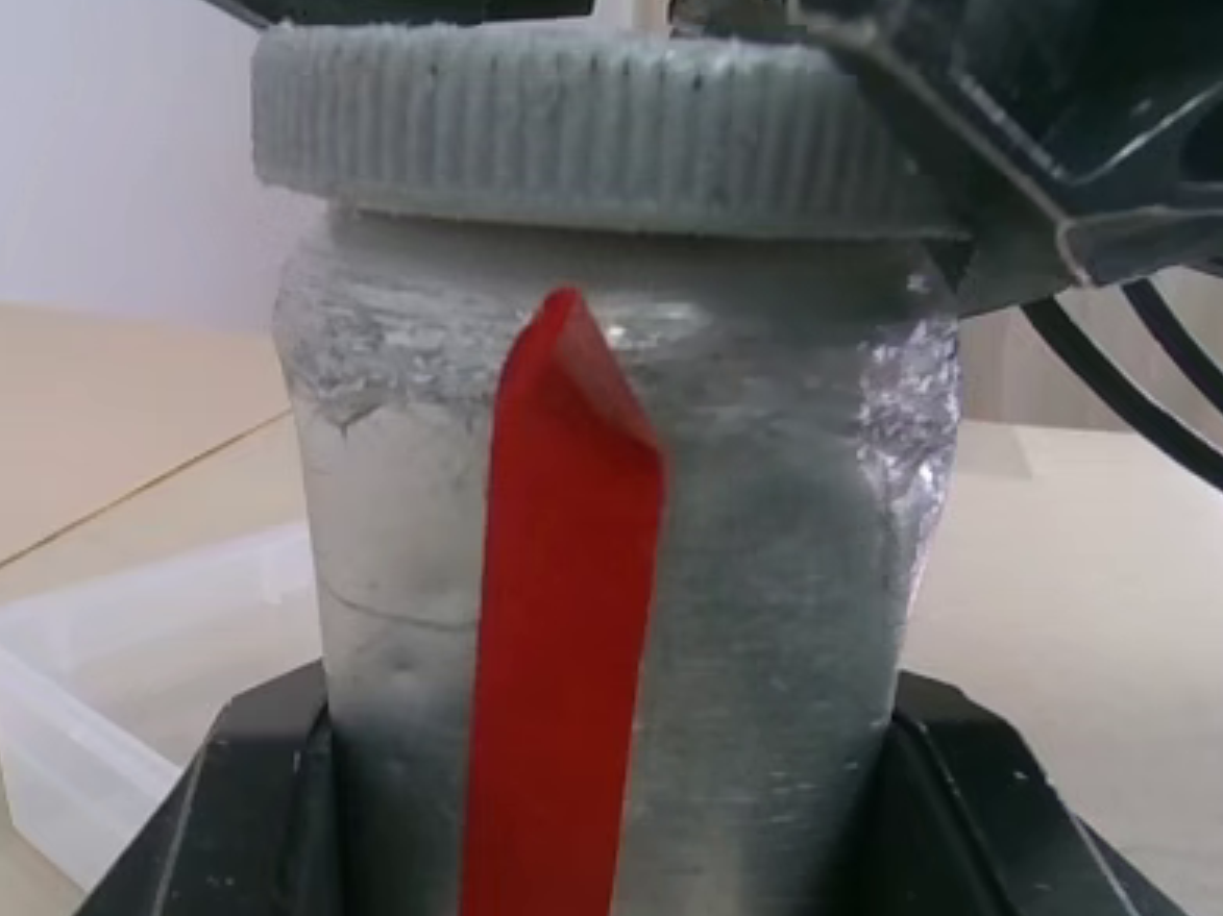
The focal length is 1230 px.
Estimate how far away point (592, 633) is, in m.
0.068
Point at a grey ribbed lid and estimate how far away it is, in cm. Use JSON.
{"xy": [577, 126], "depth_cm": 6.1}
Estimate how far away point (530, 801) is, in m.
0.071
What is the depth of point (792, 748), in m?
0.072
